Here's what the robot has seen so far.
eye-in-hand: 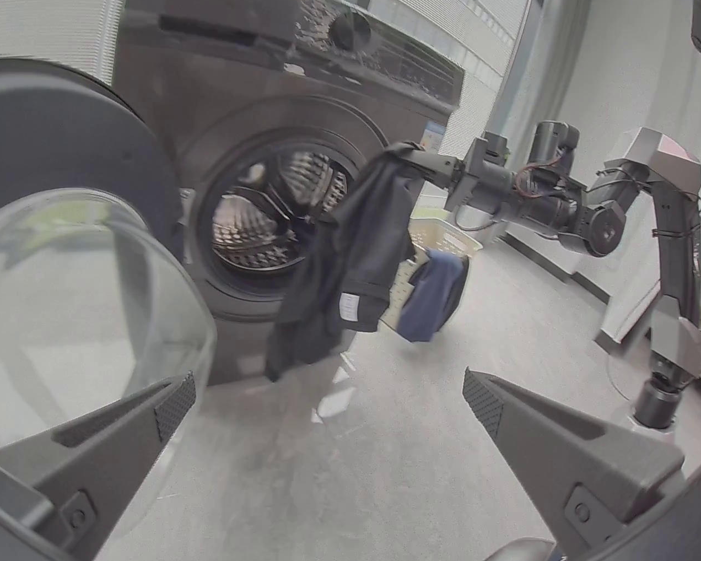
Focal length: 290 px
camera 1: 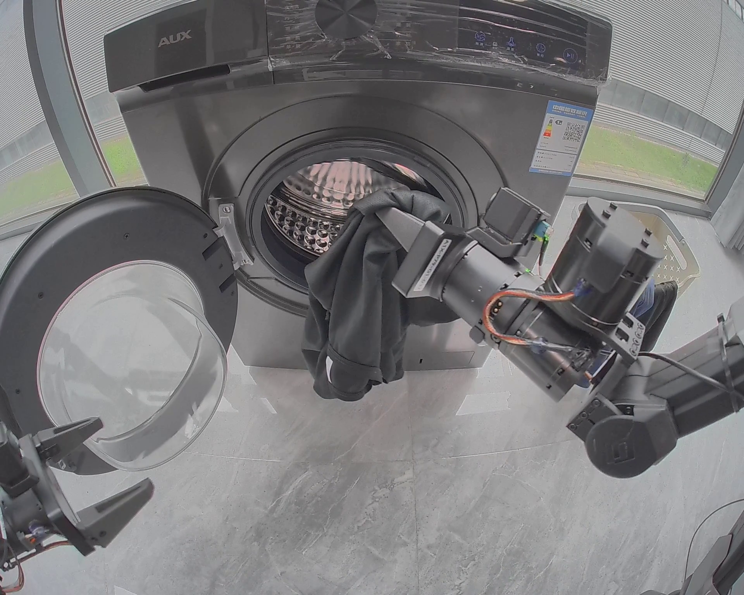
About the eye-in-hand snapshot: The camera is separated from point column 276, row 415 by 68.1 centimetres.
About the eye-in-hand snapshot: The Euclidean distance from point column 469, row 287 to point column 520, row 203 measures 137.9 centimetres.
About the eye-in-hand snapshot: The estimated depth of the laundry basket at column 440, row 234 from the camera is 122.7 centimetres.
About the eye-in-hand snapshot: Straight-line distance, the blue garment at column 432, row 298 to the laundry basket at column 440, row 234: 44.1 centimetres.
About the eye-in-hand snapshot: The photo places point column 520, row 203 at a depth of 28.6 centimetres.
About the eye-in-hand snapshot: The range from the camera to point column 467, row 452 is 74.8 centimetres.
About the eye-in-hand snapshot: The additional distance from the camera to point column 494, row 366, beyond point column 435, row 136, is 56.8 centimetres.
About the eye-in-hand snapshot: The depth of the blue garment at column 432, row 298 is 89.3 centimetres.
